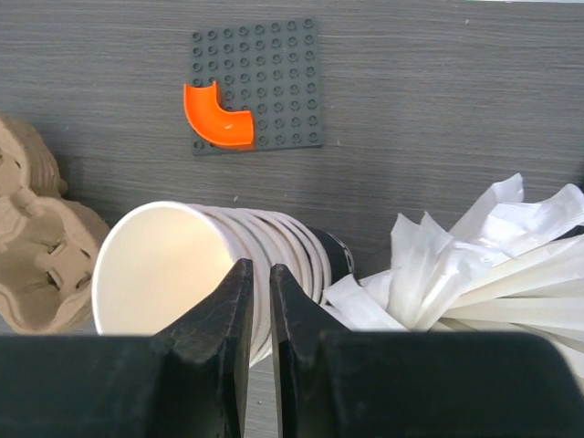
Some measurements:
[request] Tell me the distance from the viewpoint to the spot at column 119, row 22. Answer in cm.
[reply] Approximately 41.5 centimetres.
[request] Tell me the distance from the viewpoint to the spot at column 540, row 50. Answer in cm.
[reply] Approximately 37.2 centimetres.
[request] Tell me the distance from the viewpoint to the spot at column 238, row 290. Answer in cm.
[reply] Approximately 10.9 centimetres.
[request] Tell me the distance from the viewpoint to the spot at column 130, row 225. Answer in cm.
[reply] Approximately 16.8 centimetres.
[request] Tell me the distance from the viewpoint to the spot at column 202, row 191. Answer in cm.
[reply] Approximately 38.9 centimetres.
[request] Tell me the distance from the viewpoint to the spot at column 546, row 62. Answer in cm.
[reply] Approximately 37.1 centimetres.
